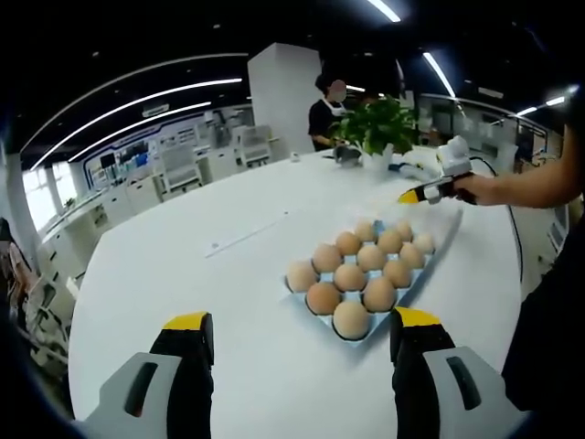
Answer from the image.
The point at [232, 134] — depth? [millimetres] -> Roughly 2877 millimetres
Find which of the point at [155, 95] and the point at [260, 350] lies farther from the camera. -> The point at [155, 95]
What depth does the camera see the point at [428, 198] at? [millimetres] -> Roughly 314 millimetres
